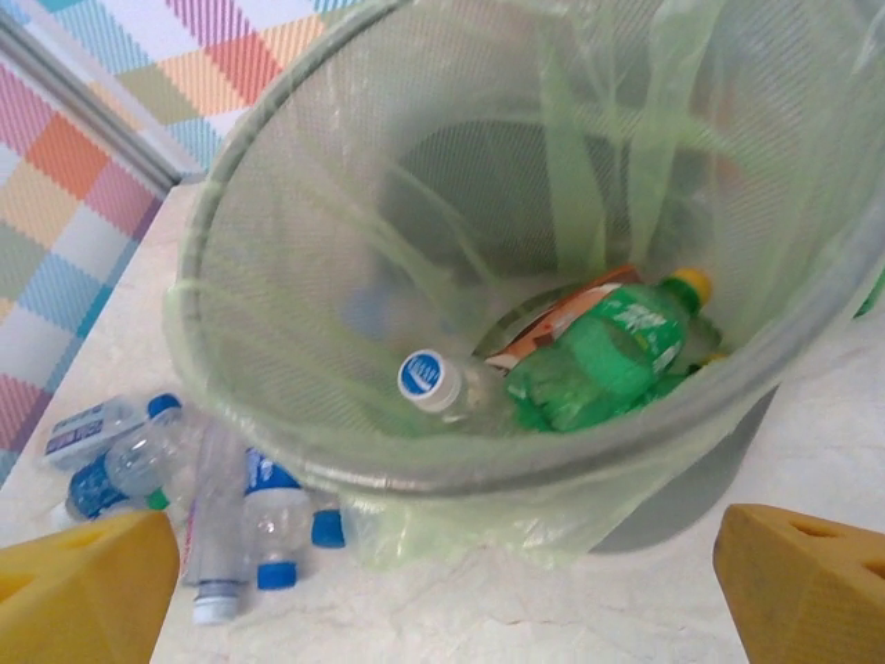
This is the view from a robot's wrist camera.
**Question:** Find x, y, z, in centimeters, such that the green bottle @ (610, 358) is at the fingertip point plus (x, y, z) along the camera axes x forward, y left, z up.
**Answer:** [23.7, -10.5, 2.0]

